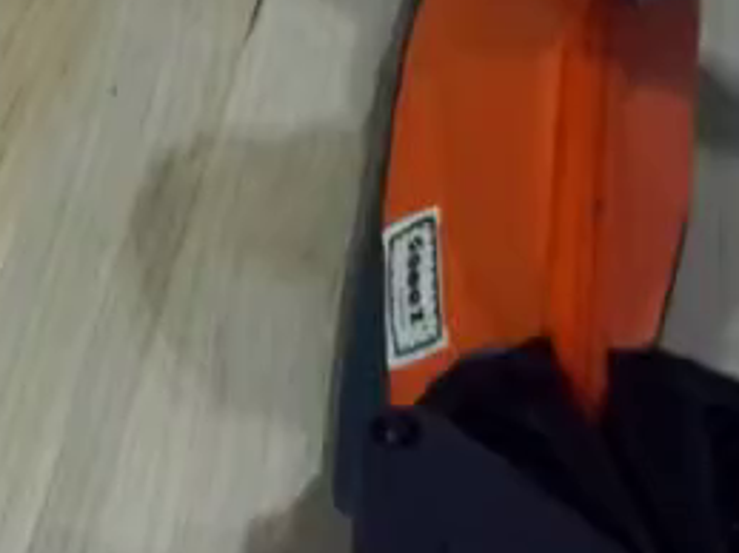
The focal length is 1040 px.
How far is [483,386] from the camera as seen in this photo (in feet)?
0.577

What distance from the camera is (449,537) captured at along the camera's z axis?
141 mm

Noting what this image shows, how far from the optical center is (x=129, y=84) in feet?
1.036

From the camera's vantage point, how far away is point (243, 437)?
0.278m

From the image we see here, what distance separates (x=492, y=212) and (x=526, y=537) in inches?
3.11

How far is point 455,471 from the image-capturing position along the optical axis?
0.505 ft

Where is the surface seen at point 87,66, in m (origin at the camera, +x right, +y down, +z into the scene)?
(-0.086, -0.064, 0.316)

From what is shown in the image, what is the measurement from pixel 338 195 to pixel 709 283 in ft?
0.384

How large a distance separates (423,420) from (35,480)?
0.460 ft

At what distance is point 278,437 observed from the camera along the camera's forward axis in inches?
10.99

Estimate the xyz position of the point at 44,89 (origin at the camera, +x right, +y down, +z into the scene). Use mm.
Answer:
(-98, -56, 310)

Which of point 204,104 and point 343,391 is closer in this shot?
point 343,391

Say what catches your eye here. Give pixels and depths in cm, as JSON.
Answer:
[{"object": "bag", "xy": [532, 195], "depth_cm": 19.9}]

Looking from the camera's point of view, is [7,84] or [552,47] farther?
[7,84]

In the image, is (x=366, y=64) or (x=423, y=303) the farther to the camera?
(x=366, y=64)

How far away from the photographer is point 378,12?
34.3cm

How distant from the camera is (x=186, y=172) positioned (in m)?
0.307

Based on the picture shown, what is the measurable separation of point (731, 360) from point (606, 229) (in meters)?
0.135
